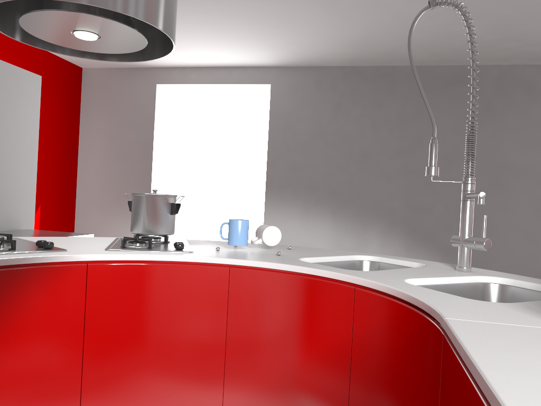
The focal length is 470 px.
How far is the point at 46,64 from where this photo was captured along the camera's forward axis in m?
5.18

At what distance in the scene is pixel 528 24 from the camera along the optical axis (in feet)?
12.4

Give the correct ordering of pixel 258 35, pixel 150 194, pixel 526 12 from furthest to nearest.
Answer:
1. pixel 258 35
2. pixel 526 12
3. pixel 150 194

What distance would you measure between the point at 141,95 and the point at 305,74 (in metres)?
1.99

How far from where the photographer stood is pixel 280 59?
504 centimetres

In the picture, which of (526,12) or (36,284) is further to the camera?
(526,12)

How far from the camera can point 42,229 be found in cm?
524

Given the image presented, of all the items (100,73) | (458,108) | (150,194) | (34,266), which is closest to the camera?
(34,266)

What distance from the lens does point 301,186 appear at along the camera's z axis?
5247mm

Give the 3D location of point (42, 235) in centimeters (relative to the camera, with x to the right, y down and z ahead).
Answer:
(-194, 28, 399)

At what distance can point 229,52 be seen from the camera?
489 cm

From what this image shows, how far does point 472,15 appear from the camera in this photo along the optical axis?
3651mm

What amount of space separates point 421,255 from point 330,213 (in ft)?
3.47

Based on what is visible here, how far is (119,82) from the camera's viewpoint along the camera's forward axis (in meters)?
5.71

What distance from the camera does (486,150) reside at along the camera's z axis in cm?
486

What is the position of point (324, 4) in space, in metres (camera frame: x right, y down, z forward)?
(0.41, -1.52, 3.59)

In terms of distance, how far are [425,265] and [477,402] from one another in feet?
3.69

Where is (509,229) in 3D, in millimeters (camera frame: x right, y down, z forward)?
(2448, 268, 4808)

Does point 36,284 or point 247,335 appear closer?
point 36,284

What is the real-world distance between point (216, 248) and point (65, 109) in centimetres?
455

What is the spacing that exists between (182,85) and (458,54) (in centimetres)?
308

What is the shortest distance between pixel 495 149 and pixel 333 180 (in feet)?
5.55

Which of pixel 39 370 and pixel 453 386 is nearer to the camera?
pixel 453 386
